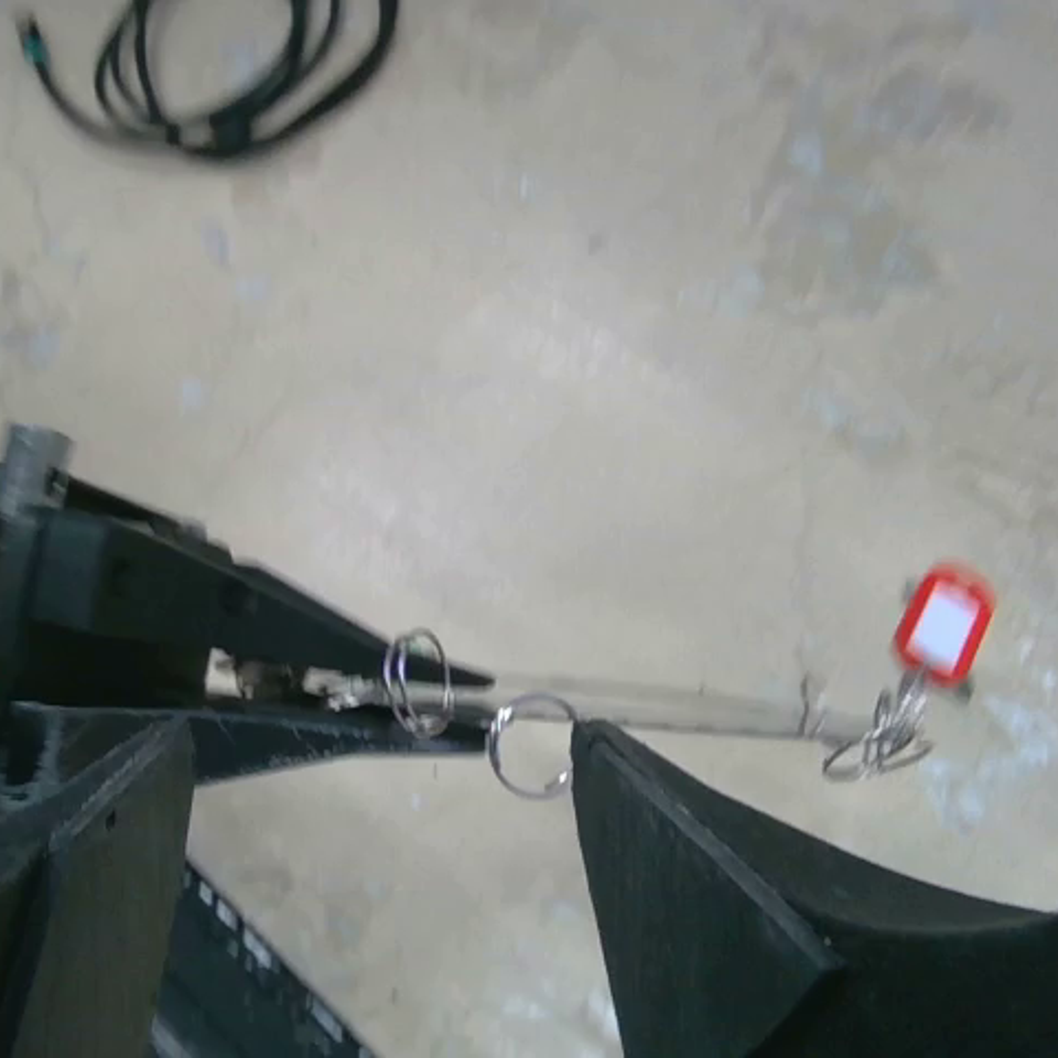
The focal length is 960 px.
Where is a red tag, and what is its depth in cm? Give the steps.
Position in the image: (951, 607)
Edges: (922, 672), (972, 571)
Span in pixels = sqrt((972 - 922)**2 + (672 - 571)**2) = 113 px
True span ~ 4.9 cm
Distance from the camera = focal length * true span / span in pixels = 960 * 4.9 / 113 = 41.6 cm
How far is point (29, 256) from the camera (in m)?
0.592
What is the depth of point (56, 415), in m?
0.558
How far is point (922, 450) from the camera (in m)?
0.421
